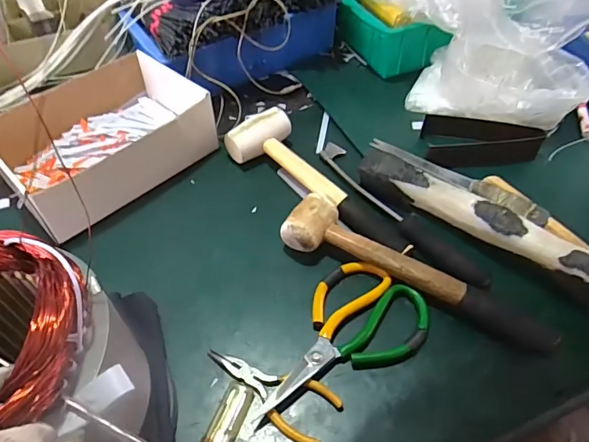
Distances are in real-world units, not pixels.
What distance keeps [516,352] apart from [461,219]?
0.435 feet

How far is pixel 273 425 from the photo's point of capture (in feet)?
1.159

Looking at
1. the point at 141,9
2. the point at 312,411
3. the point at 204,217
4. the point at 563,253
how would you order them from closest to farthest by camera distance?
the point at 312,411 < the point at 563,253 < the point at 204,217 < the point at 141,9

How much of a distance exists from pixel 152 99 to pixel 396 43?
362 mm

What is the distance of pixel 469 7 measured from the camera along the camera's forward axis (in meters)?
0.514

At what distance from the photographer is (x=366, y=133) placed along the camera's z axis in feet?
1.954

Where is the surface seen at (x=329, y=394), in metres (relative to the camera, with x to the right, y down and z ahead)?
(0.029, 0.145, 0.364)

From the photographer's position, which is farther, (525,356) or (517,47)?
(517,47)

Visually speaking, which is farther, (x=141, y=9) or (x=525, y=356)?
(x=141, y=9)

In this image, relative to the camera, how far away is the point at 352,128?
60.7 cm

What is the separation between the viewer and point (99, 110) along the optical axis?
0.628 metres

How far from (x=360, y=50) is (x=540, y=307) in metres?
0.478

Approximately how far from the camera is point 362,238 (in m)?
0.446

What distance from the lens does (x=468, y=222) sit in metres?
0.451

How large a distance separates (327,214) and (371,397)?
7.11 inches

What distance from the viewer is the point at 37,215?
1.461ft

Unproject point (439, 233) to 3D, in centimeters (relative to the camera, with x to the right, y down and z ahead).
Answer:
(14.9, 1.3, 47.0)

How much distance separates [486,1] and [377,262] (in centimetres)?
30.6

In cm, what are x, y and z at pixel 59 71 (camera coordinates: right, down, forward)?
(-37.6, -23.9, 68.5)

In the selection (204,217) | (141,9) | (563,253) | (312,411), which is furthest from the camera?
(141,9)

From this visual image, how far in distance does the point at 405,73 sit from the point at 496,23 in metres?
0.176

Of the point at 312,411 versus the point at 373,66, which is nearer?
the point at 312,411

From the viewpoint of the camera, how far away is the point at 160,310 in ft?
1.392
